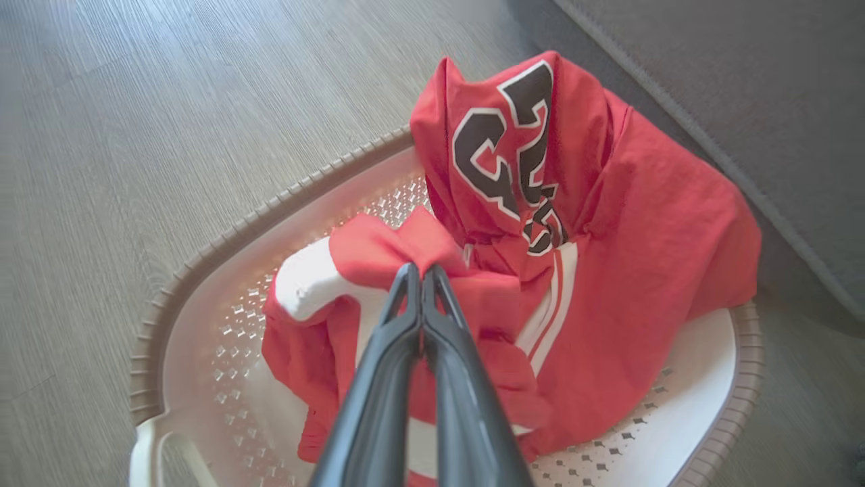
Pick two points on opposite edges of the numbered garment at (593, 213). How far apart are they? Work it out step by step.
Real span ≈ 20.2 cm
Endpoints: (535, 57), (654, 378)
Span in the image = √((654 − 535)² + (378 − 57)²) = 342 px
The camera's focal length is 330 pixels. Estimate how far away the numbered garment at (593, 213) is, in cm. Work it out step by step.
Depth = focal length × real span / span in the image = 330 × 20.2 / 342 = 19.5 cm
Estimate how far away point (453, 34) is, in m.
0.429
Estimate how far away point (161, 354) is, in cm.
15.3
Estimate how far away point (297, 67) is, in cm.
39.4
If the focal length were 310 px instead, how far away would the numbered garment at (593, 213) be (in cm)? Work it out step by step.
Depth = focal length × real span / span in the image = 310 × 20.2 / 342 = 18.3 cm
